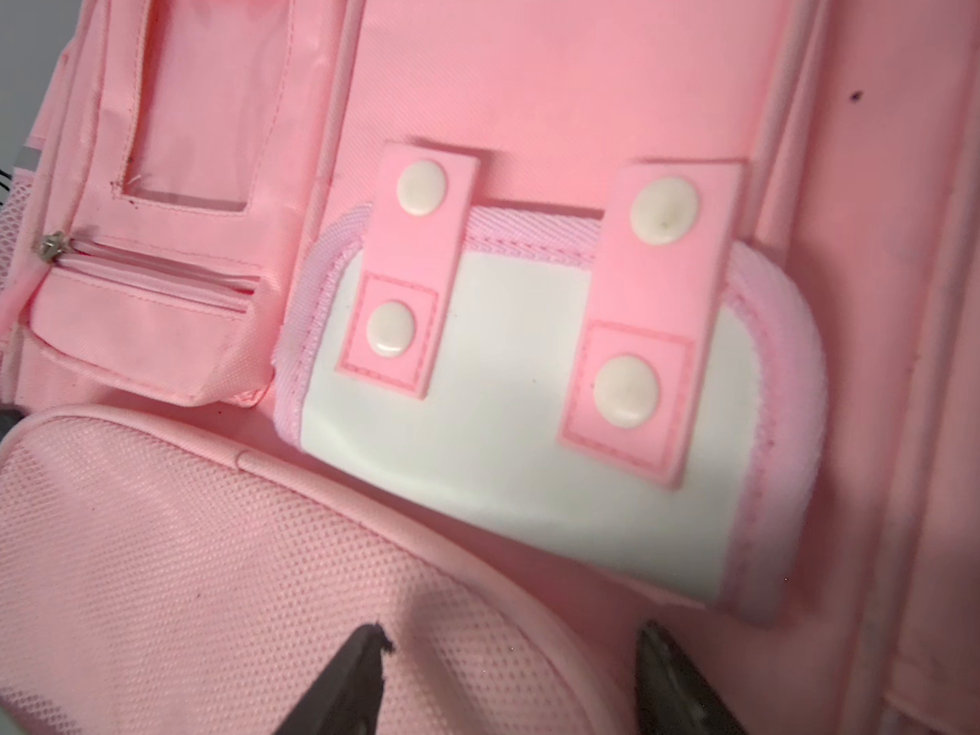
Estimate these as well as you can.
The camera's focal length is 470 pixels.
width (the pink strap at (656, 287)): 22 mm.
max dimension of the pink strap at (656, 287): 54 mm.
